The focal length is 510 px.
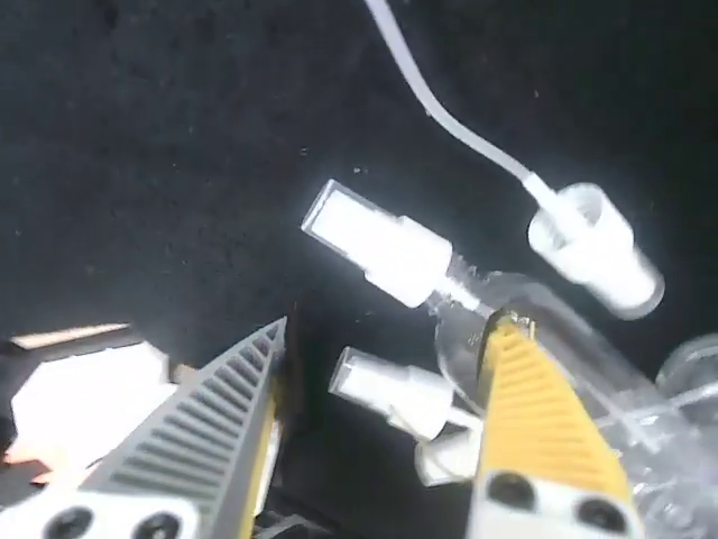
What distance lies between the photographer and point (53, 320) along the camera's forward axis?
0.192 metres

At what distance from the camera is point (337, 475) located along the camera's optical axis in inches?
8.84

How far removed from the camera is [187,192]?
162 mm

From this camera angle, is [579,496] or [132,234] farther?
[132,234]

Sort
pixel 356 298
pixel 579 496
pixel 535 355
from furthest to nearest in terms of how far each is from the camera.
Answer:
pixel 356 298 → pixel 535 355 → pixel 579 496

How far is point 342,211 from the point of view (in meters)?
0.150

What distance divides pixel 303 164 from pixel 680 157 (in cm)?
11.0

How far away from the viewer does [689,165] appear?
5.86 inches

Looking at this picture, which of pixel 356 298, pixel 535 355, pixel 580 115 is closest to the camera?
pixel 535 355

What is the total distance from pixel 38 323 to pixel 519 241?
17.7cm

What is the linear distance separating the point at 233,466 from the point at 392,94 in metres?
0.104

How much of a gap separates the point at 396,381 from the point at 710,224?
10.8 centimetres

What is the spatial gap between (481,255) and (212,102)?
0.096 m

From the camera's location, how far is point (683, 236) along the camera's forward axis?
0.521 feet

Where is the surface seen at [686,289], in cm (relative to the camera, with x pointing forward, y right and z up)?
(16.8, 11.2, -0.8)

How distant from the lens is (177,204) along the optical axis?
0.539 feet

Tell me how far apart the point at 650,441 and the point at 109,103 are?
7.74 inches

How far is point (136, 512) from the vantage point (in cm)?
7.4

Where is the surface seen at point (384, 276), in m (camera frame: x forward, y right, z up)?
(0.151, 0.011, -0.004)

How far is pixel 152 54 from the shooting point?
0.142 meters

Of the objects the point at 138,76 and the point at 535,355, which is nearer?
the point at 535,355

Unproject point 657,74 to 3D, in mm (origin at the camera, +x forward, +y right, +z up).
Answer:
(136, 83, 50)

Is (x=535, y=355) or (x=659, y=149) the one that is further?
(x=659, y=149)
